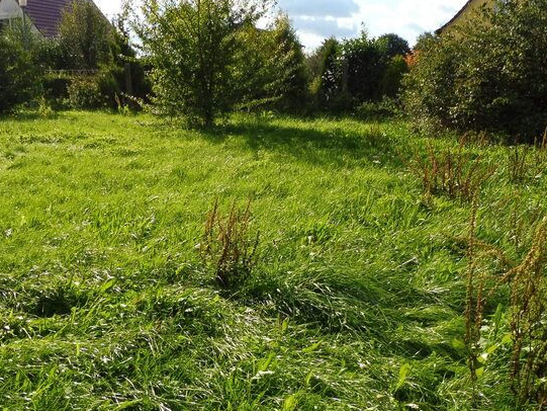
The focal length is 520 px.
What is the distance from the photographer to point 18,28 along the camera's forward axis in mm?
23323

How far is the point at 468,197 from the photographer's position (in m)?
5.22

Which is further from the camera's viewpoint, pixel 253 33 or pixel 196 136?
pixel 253 33

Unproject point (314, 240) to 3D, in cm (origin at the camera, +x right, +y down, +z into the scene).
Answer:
(34, 29, 430)

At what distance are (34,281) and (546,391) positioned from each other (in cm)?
293

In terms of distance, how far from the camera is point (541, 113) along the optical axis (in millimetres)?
9222

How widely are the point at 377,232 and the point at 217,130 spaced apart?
6885mm

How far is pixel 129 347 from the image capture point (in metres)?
2.68

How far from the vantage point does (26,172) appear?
652 cm

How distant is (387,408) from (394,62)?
15722 millimetres

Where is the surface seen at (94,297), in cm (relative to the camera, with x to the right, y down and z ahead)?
(-110, 56, 321)

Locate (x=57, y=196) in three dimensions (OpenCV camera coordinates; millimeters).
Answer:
(-2213, -86, 5368)

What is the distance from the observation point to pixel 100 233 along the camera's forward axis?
4.32 meters

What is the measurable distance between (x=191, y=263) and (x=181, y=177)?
2.82 meters

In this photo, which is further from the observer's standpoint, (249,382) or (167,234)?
(167,234)

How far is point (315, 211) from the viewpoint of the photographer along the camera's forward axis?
4939 mm

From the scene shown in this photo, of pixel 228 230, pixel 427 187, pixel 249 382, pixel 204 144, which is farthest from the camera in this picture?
pixel 204 144

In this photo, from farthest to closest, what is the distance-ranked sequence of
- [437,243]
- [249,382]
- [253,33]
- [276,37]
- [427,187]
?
1. [276,37]
2. [253,33]
3. [427,187]
4. [437,243]
5. [249,382]

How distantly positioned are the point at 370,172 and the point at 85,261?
12.3 ft

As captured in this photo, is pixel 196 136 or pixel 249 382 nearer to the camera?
pixel 249 382

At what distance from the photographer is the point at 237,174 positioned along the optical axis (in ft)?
20.9

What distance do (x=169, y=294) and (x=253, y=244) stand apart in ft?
2.97

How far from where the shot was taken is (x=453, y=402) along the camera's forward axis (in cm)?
240
